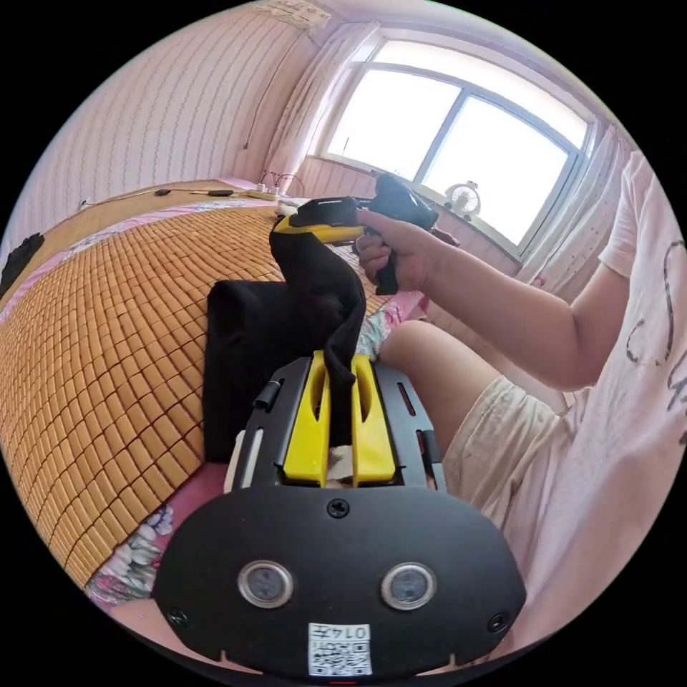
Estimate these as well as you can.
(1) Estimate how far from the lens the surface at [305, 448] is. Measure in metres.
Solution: approx. 0.068 m
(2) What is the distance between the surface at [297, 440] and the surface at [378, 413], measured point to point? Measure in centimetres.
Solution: approx. 3.5 cm
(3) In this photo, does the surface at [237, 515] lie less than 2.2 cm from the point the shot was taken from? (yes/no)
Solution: no
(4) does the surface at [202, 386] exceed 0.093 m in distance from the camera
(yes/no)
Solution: yes
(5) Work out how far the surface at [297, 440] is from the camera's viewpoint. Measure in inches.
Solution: approx. 2.8 in
